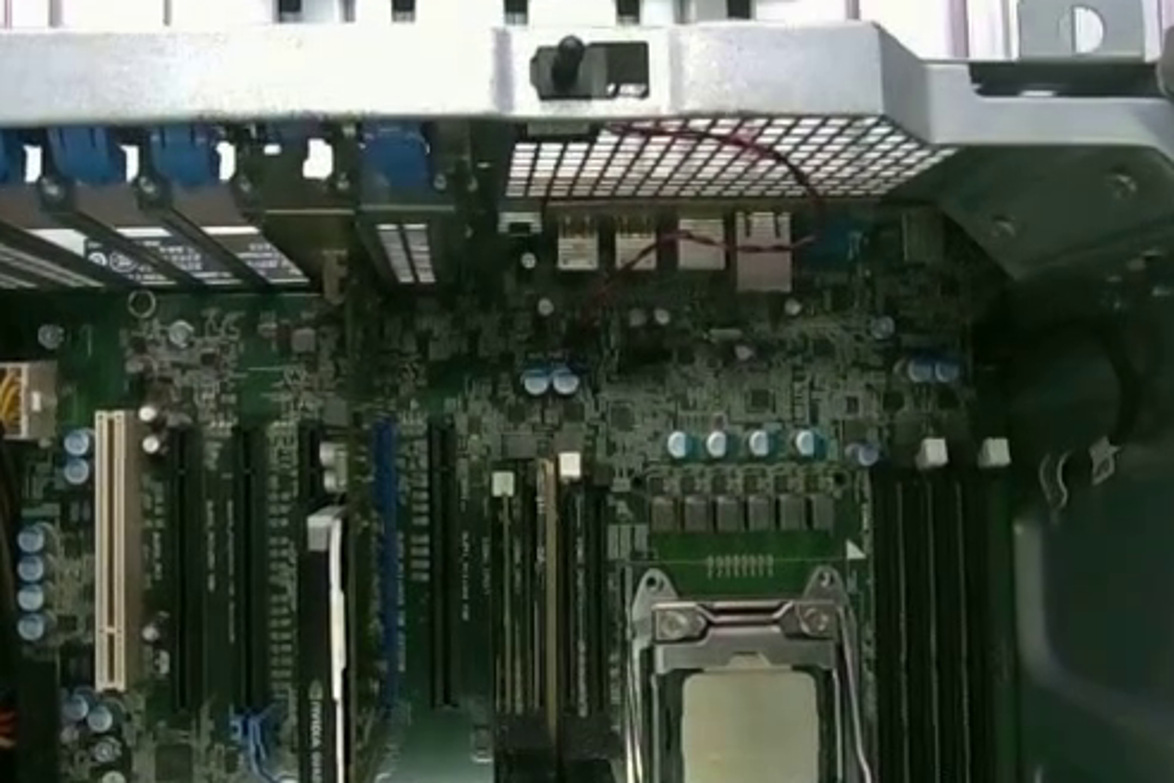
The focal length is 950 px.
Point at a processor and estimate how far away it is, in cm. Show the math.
Position in the image: (748, 726)
Edges: (681, 734), (819, 734)
Size in the image = 819 - 681 = 138 px
True size ~ 4.4 cm
Depth = focal length * true size / size in the image = 950 * 4.4 / 138 = 30.3 cm
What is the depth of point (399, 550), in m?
0.304
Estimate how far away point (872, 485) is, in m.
0.308
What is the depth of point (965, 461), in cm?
29.9
